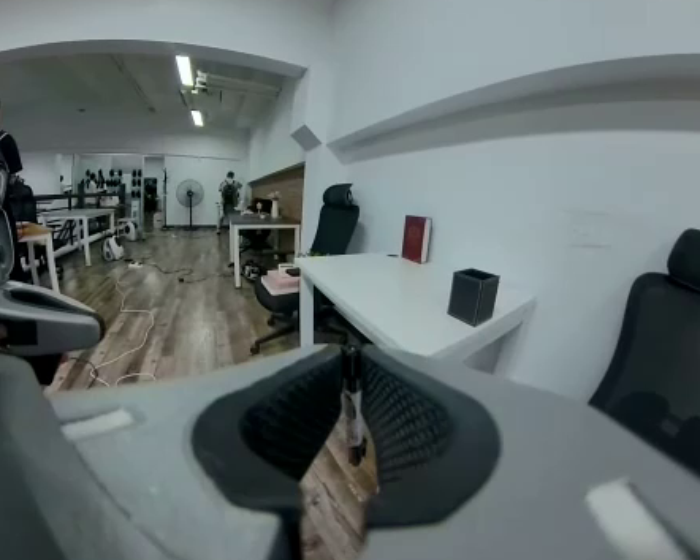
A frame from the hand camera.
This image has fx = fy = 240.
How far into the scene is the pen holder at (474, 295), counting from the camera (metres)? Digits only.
0.534
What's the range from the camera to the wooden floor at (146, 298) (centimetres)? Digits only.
203.5
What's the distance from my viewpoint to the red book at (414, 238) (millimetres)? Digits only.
1128
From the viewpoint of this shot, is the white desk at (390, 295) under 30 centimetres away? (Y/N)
N
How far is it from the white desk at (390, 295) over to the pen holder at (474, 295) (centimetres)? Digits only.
26.3
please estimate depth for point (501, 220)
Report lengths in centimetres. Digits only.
80.5
